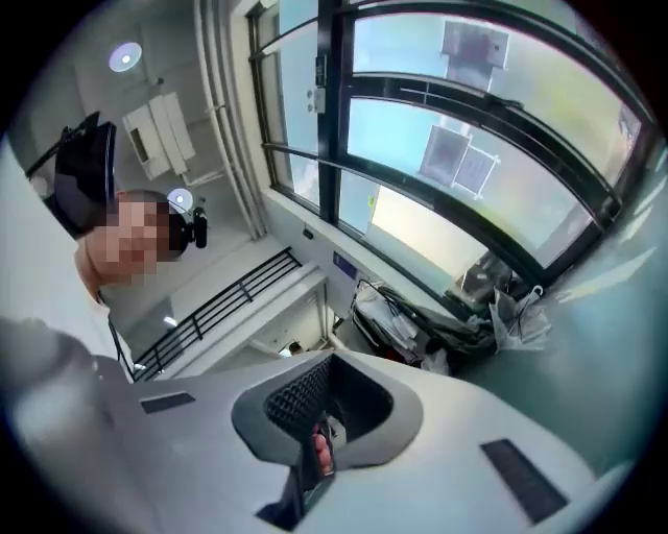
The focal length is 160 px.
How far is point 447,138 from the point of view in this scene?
0.906 m

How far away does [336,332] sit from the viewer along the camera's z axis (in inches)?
114.45

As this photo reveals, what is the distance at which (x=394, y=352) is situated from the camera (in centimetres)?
160.9
